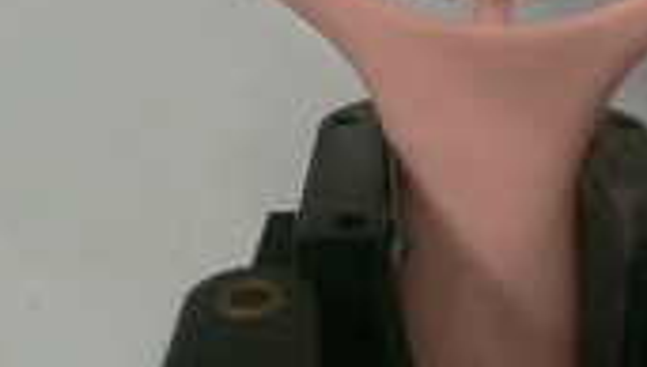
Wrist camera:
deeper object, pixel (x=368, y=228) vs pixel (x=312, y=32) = Pixel (x=312, y=32).
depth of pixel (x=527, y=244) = 8.1 centimetres.
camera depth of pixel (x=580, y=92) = 7.7 centimetres.
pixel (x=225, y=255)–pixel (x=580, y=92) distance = 11.4 centimetres.
